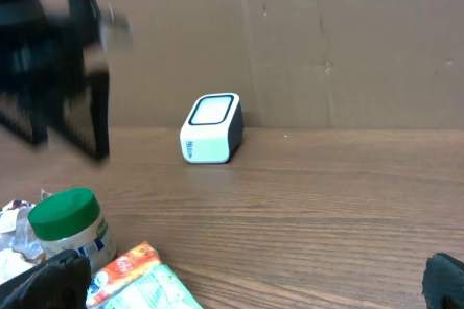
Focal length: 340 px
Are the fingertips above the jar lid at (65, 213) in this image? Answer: no
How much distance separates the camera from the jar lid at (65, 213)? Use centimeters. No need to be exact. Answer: 34
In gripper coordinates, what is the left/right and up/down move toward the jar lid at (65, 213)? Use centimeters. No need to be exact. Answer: left: 20, then down: 14
